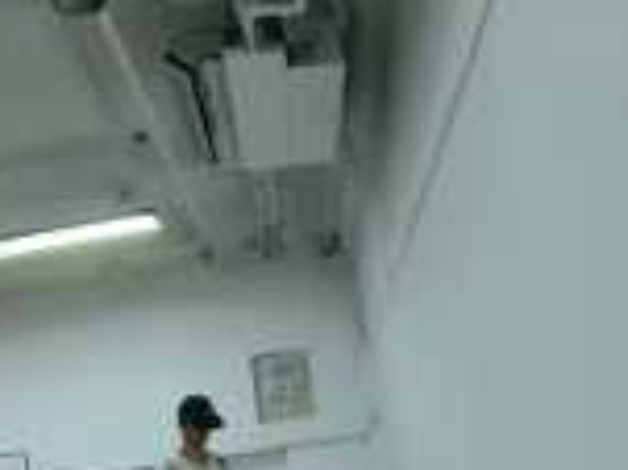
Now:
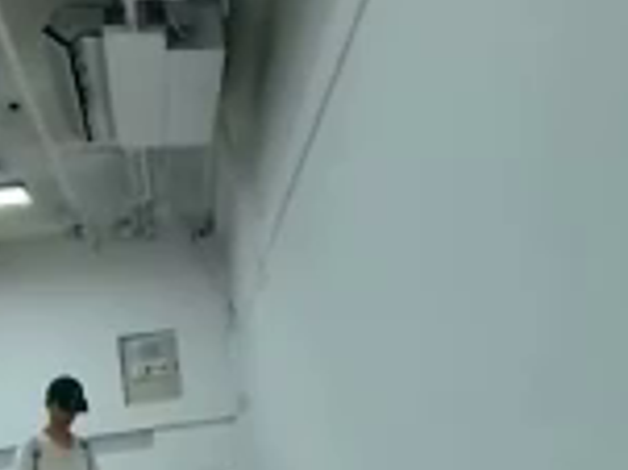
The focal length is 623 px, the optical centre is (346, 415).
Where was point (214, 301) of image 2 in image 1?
[345, 318]
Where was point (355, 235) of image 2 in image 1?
[497, 239]
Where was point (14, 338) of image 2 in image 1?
[151, 361]
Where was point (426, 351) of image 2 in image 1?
[585, 357]
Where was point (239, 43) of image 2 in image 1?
[358, 57]
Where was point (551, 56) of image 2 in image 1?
out of view
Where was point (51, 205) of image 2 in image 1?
[181, 230]
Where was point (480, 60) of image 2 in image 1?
out of view
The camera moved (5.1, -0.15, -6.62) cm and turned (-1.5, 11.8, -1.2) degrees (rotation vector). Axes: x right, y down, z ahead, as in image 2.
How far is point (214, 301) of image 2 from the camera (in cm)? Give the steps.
Same point in image 1: (345, 318)
Lens distortion: small
With the camera's turn undone = (345, 318) rotated by (1.5, -11.8, 1.2) degrees = (217, 298)
Parallax in x = 217 - 214 = 3 px, too small to triangulate
Estimated depth: about 508.0 cm
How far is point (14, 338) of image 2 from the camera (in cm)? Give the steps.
Same point in image 1: (151, 361)
Lens distortion: too large to triangulate
Estimated depth: about 459.1 cm
